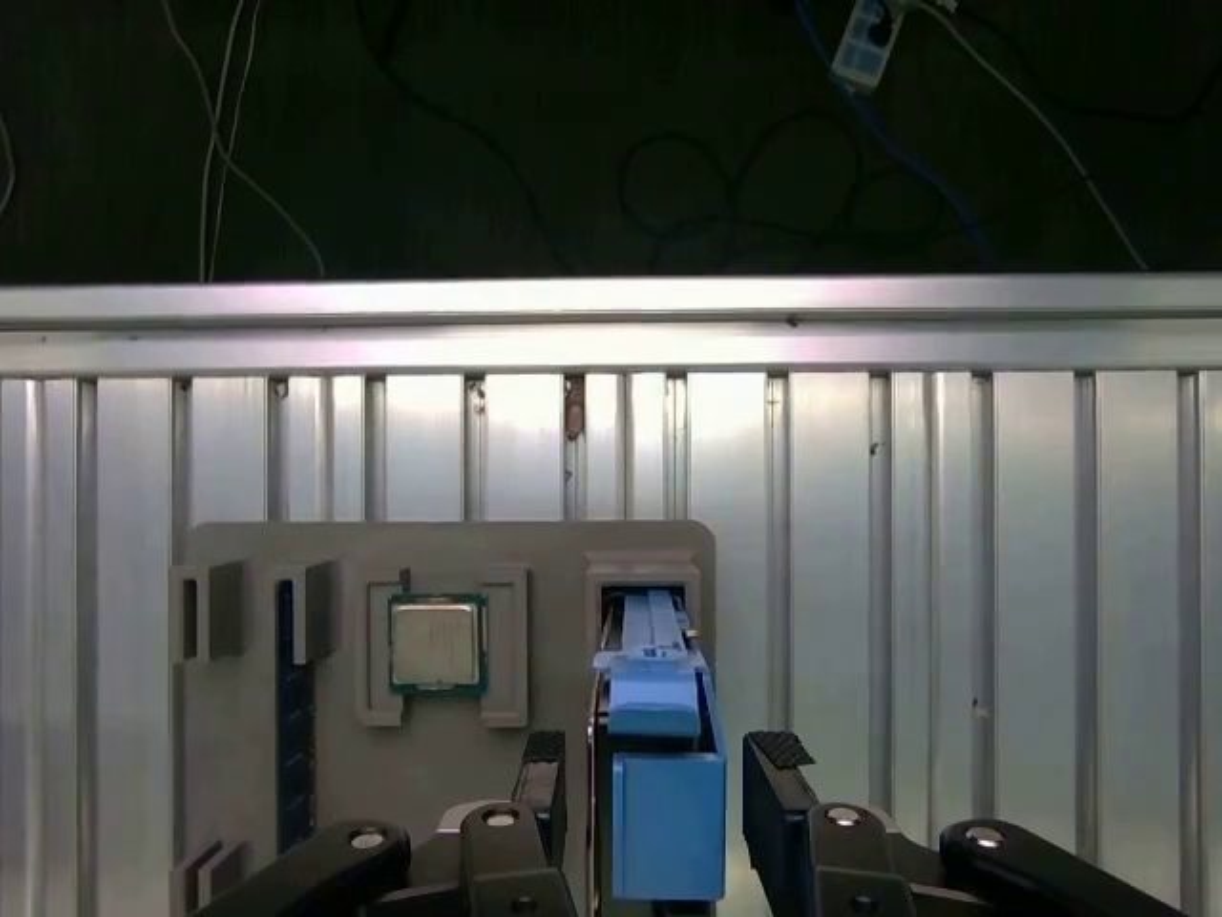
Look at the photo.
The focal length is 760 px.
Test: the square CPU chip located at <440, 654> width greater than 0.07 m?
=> No.
